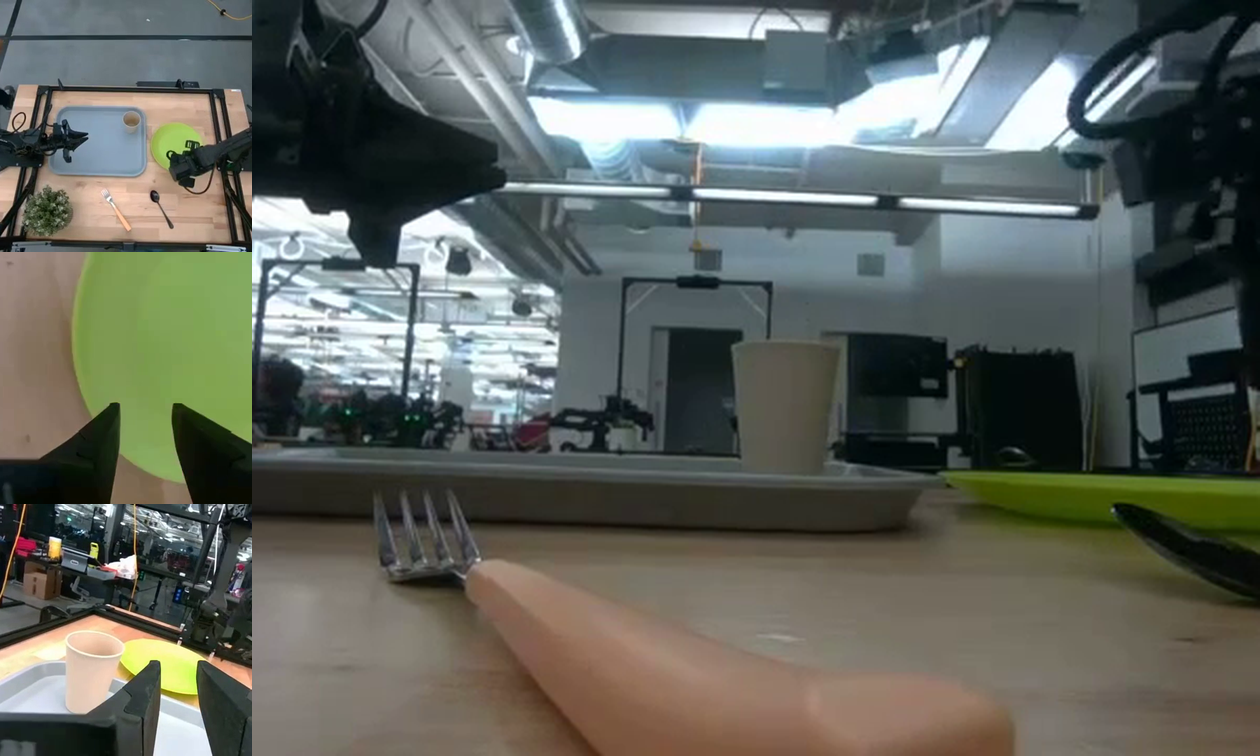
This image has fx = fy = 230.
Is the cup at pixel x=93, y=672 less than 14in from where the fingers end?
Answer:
Yes.
